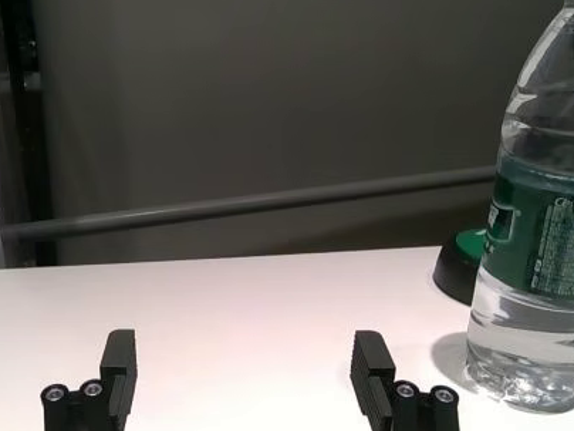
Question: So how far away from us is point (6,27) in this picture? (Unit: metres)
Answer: 0.693

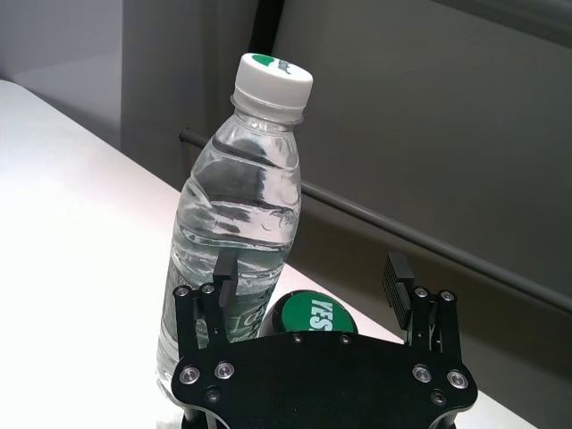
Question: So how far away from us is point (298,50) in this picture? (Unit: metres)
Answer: 0.693

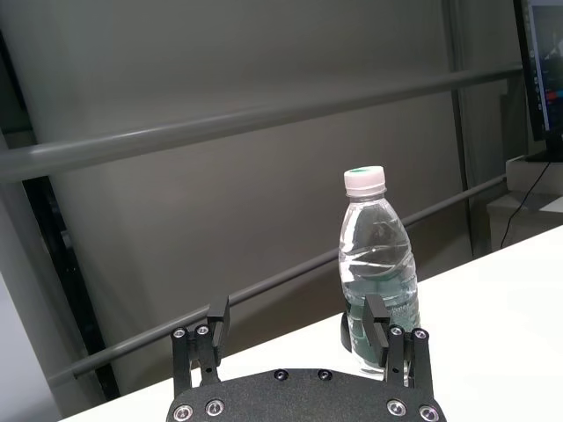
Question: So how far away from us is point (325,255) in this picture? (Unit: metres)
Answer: 0.810

